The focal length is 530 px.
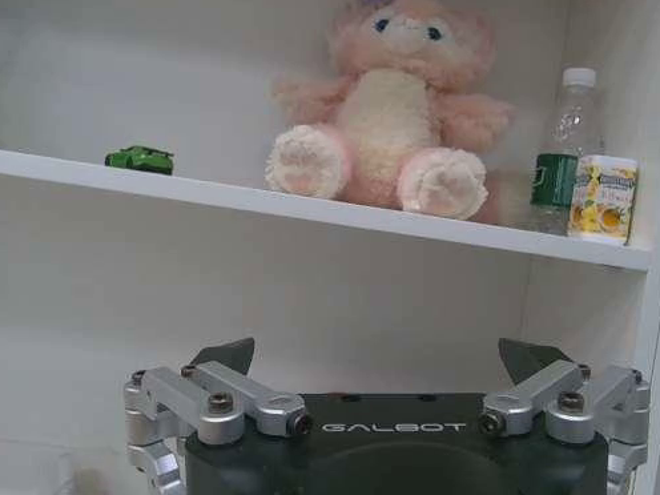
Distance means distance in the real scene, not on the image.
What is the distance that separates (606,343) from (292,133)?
34.7 cm

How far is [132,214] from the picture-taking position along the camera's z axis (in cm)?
65.5

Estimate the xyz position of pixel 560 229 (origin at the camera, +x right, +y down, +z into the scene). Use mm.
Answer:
(233, -18, 518)

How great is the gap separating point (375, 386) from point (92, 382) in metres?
0.355

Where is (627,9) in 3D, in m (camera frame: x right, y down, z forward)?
(0.307, -0.245, 0.517)

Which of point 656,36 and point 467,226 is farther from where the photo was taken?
point 656,36

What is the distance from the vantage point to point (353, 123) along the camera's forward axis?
526mm

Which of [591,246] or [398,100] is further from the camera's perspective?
[398,100]

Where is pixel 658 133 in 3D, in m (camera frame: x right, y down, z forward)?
(0.288, -0.100, 0.443)

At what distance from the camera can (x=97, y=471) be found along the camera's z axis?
601 millimetres

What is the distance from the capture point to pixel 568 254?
430 millimetres

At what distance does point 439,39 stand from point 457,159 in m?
0.182

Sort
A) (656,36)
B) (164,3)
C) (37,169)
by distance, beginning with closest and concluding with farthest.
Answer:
(37,169) → (656,36) → (164,3)

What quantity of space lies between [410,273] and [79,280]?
16.23 inches

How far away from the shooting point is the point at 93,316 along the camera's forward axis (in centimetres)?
66.2

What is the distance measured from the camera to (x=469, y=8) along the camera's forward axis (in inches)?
25.42

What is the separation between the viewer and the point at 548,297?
0.610 meters

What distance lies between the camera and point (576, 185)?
49.1 centimetres

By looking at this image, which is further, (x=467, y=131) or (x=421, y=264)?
(x=421, y=264)

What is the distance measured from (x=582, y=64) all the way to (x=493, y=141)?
0.185 meters

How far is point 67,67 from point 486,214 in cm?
53.4

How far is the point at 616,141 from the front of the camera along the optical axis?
1.653 ft

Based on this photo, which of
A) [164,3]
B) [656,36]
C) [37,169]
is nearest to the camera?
[37,169]
